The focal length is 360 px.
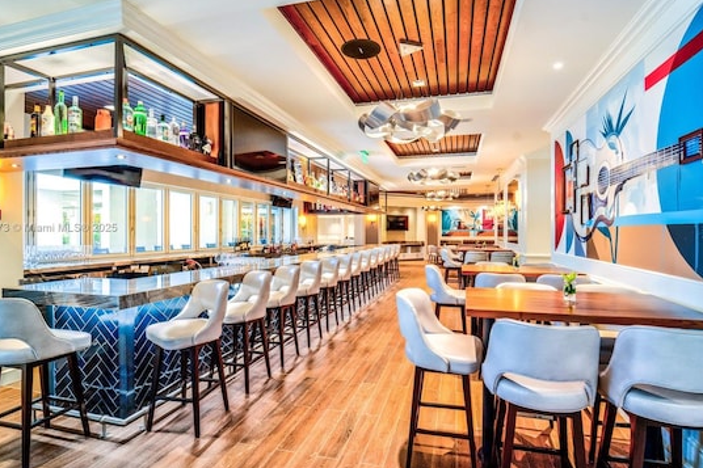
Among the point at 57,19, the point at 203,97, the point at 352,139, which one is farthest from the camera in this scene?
the point at 352,139

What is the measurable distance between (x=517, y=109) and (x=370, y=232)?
32.7 feet

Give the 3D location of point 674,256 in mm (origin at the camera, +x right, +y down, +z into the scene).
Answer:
(2121, 146, 2284)

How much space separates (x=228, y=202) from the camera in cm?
899

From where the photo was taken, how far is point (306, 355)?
423cm

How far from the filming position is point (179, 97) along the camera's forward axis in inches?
144

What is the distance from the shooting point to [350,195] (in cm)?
877

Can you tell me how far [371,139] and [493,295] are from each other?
14.6ft

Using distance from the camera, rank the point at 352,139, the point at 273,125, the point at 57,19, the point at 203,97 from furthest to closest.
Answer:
the point at 352,139 → the point at 273,125 → the point at 203,97 → the point at 57,19

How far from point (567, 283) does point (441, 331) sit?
36.0 inches

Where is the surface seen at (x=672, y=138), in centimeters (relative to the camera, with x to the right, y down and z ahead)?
(212, -63, 229)

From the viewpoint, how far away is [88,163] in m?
3.26

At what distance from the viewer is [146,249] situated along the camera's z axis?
22.4 feet

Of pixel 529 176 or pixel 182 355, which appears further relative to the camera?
pixel 529 176

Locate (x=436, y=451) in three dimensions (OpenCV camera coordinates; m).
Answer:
(0.56, 1.42, 2.37)

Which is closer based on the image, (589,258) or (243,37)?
(243,37)

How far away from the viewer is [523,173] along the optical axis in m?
7.24

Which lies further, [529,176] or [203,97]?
[529,176]

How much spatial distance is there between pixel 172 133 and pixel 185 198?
4.79 metres

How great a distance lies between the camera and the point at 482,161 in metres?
8.16

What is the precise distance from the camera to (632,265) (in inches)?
111

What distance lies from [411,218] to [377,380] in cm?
1444

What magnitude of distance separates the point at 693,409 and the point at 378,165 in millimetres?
7913
